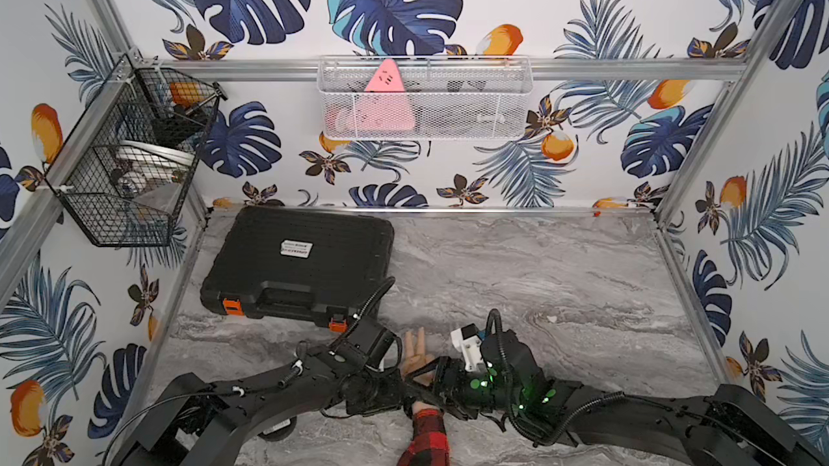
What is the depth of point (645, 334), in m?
1.020
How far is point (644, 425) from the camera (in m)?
0.529
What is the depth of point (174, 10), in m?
0.883
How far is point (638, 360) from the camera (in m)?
0.980
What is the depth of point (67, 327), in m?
0.790
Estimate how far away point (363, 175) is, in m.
1.195
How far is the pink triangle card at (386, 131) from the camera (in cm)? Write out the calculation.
Real span ≈ 10.0 cm
Opposite edges: (359, 131), (412, 131)
Span in pixels = 412 − 359 = 53 px
Focal length ≈ 490 px
Depth = focal length × real span ÷ span in pixels = 490 × 10.0 ÷ 53 = 92.5 cm
